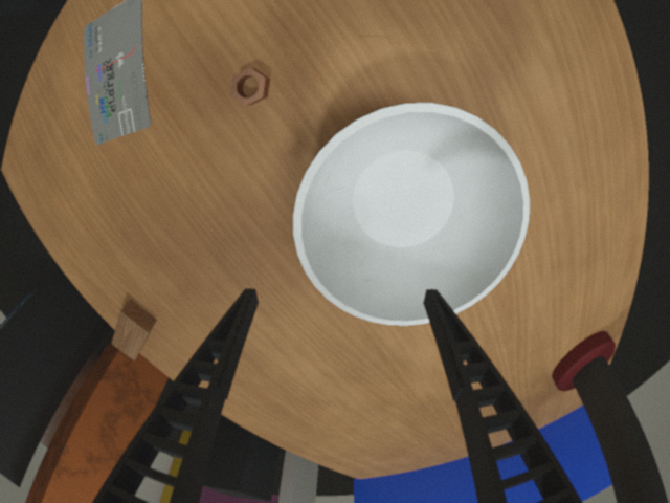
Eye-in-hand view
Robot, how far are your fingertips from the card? 18cm
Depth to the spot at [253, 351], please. 21cm
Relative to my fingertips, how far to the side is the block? left: 18cm
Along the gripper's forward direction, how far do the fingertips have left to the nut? 6cm
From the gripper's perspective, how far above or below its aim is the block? down: 9cm
